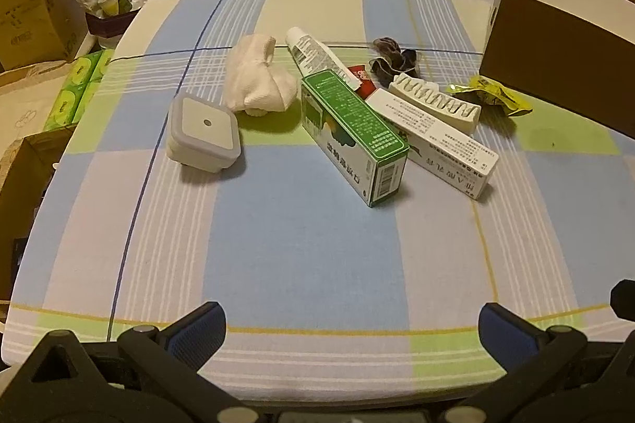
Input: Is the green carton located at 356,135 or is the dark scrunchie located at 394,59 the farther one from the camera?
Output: The dark scrunchie, I'd say.
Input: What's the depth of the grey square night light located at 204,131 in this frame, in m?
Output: About 0.301 m from the camera.
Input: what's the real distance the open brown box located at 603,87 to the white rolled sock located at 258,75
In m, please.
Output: About 0.382 m apart.
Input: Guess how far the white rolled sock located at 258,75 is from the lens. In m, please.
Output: 0.328 m.
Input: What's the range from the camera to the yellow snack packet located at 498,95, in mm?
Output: It's roughly 373 mm from the lens.
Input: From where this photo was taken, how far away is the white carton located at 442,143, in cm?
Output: Estimated at 31.2 cm.
